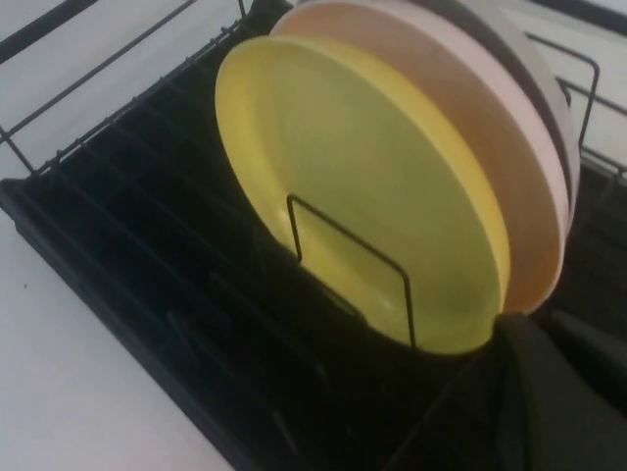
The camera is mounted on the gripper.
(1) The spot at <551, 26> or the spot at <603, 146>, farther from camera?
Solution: The spot at <551, 26> is the more distant one.
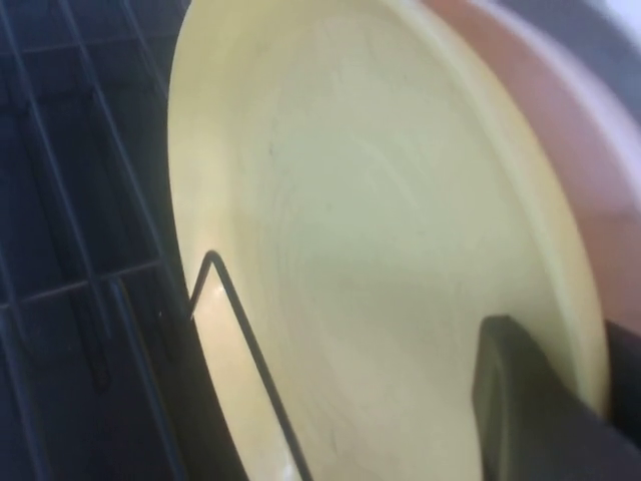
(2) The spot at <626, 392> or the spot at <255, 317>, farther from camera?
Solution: The spot at <255, 317> is the more distant one.
